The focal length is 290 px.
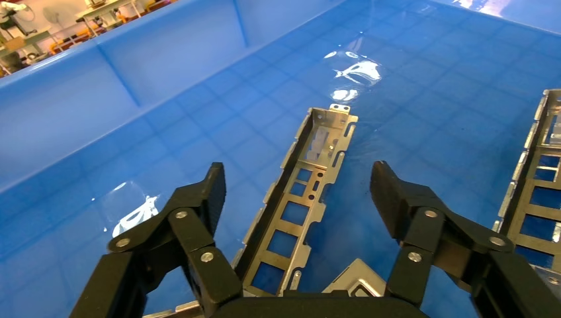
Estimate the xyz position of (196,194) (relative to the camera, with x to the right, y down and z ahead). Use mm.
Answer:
(-38, 14, 129)

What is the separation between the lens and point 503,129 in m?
0.20

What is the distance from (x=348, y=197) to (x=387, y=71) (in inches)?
5.27

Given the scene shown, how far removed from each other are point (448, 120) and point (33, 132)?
0.32 m

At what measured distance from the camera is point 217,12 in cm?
26.8

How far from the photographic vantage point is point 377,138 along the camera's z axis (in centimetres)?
21.1

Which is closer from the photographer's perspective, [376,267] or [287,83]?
[376,267]

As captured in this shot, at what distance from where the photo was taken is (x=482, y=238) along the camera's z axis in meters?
0.10

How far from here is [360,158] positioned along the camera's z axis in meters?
0.20

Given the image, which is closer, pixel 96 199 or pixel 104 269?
pixel 104 269

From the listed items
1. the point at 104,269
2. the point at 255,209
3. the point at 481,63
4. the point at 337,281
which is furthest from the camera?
the point at 481,63

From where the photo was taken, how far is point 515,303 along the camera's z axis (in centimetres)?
7.8

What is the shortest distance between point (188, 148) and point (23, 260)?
0.439 ft

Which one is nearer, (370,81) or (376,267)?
(376,267)

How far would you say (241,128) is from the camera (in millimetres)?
241

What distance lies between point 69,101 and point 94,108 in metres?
0.02

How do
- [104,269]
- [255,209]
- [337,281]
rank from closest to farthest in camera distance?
[104,269]
[337,281]
[255,209]

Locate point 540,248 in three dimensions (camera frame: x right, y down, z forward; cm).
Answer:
(12.8, 4.2, 14.0)

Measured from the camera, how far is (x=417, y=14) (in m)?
0.30

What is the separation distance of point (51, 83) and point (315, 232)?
226mm

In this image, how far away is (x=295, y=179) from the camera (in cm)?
19.2

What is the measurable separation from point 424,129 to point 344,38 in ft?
0.47

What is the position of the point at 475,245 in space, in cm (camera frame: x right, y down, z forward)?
(6.7, 2.9, 9.9)
